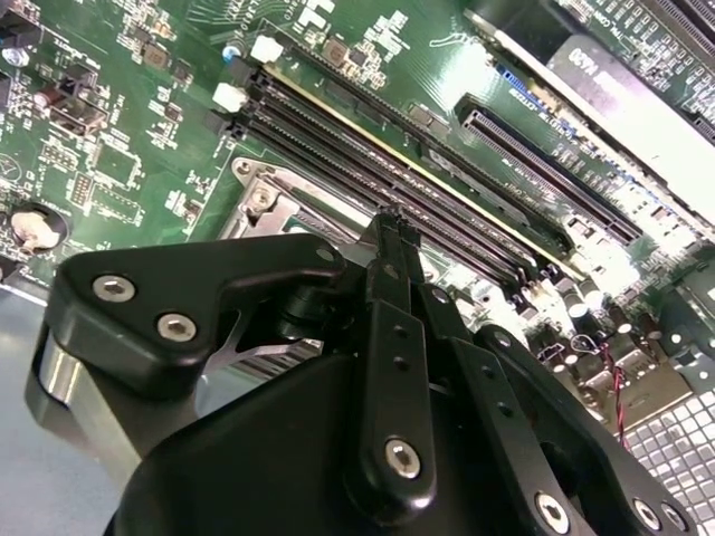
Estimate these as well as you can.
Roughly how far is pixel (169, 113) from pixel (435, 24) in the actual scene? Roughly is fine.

102 mm

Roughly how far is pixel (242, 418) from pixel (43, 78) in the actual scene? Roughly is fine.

166 mm

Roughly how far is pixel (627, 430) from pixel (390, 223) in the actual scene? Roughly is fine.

159 mm

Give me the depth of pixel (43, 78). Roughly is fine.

162 mm

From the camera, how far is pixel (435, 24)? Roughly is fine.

145 mm

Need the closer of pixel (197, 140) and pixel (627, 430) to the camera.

Pixel (197, 140)

